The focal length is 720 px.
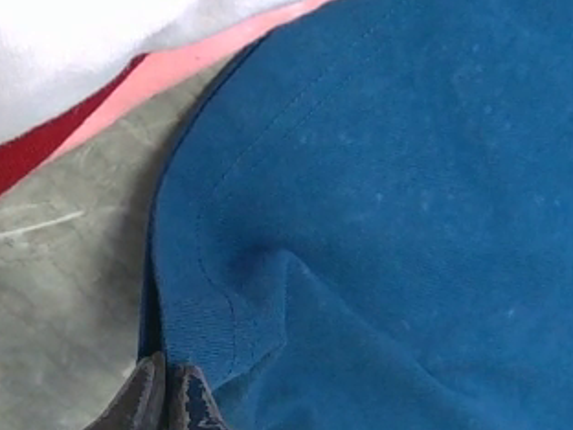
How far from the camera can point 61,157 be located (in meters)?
0.178

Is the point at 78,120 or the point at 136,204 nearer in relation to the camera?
the point at 78,120

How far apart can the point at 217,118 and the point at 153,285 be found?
5.0 centimetres

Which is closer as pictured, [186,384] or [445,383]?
[186,384]

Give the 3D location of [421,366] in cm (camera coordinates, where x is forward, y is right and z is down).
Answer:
(25.8, 4.8, 5.4)

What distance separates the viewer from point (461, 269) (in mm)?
261

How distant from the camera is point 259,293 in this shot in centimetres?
21.6

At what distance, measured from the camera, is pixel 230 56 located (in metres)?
0.199

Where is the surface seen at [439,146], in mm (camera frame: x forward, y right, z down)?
(248, 50, -22)

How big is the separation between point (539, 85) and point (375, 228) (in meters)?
0.082

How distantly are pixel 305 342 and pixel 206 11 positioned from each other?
5.63 inches

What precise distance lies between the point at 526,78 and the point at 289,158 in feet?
0.320

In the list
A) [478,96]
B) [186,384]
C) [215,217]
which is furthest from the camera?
[478,96]

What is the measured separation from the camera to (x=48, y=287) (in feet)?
0.595

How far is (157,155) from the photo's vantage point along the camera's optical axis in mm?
191

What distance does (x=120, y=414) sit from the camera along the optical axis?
0.105 m

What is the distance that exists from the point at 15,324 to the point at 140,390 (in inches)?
2.98

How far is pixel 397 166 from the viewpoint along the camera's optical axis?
24.0 centimetres

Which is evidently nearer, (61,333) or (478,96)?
(61,333)

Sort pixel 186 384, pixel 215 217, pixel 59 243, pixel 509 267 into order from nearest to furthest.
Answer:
pixel 186 384, pixel 59 243, pixel 215 217, pixel 509 267

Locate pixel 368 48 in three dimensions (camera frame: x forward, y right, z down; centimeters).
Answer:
(22.7, 2.4, -4.9)

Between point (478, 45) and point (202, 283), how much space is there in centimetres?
12.1

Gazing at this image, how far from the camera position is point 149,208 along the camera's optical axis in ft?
0.632
